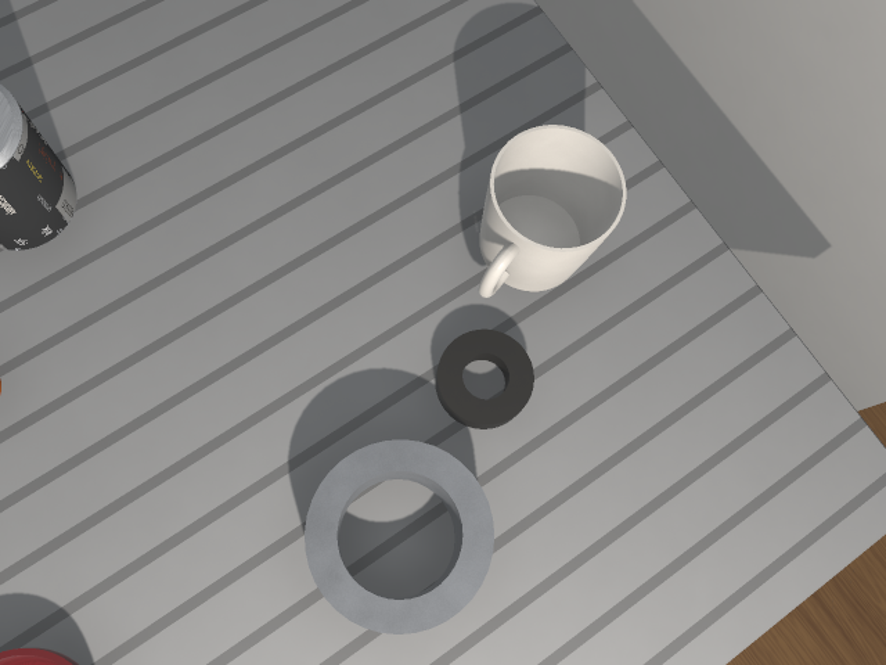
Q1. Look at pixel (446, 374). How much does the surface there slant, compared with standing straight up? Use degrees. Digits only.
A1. 90

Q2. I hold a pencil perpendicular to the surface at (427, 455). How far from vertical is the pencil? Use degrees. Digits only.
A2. 0

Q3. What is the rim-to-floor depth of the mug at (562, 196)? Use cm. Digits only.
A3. 9.0

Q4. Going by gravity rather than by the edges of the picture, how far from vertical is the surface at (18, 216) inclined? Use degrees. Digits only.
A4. 0

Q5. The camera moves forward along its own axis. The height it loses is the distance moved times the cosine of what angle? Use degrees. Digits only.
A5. 17

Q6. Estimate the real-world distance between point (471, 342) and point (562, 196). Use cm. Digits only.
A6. 13.2

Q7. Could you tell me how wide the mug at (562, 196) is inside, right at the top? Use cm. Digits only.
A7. 8.2

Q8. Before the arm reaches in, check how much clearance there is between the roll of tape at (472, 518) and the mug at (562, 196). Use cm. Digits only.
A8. 10.5

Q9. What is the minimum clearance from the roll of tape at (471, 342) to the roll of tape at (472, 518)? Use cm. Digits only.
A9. 3.0

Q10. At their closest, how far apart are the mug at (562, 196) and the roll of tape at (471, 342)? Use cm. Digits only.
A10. 2.2

